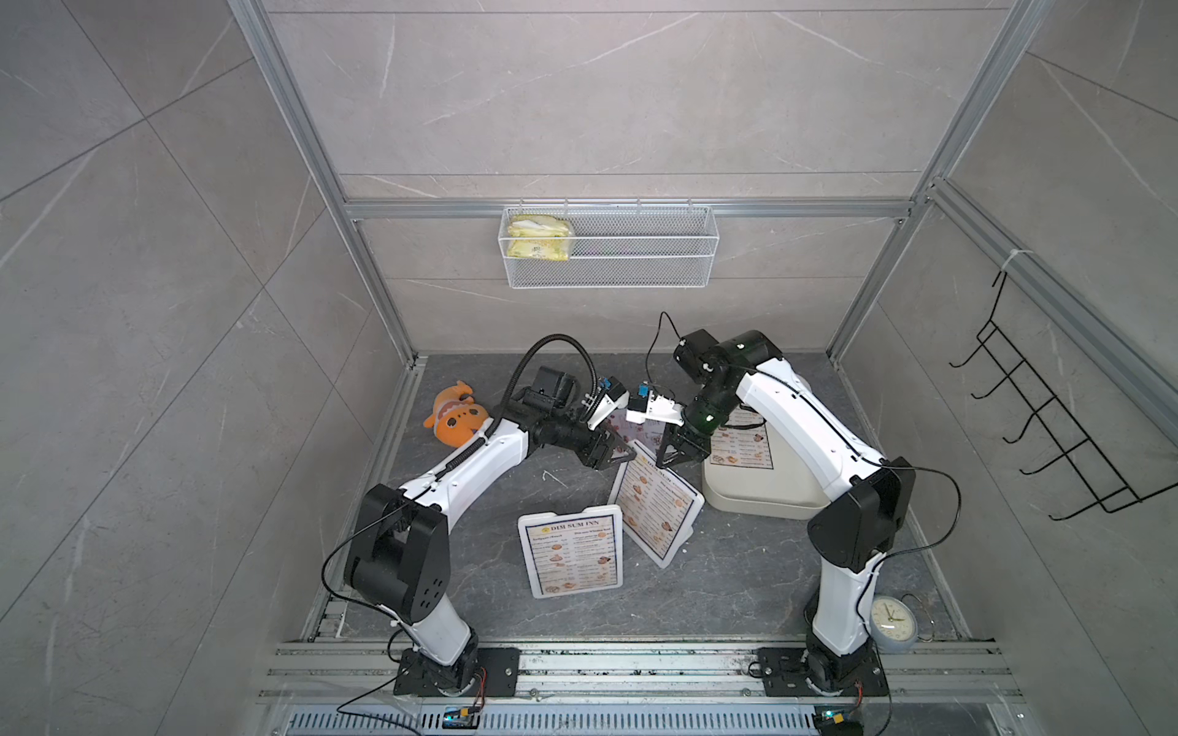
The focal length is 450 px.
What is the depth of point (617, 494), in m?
0.89
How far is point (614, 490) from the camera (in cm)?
88.7
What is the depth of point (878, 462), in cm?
50.0
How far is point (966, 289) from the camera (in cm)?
86.0
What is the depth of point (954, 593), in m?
0.88
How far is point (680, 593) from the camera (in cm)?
83.9
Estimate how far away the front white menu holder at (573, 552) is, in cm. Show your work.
True size ≈ 17.3 cm
Opposite edges: (522, 557), (624, 547)
Size in the image = √((624 − 522)² + (557 − 547)²) = 102 px
Depth = focal length × true size ÷ size in the image = 450 × 17.3 ÷ 102 = 76.3 cm
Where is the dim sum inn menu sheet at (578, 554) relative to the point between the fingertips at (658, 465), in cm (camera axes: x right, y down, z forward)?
-13.6, 15.3, 0.3
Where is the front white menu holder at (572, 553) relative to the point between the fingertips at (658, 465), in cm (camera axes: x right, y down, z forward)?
-14.8, 15.0, 0.0
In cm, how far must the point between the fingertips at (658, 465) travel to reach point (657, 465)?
1.0
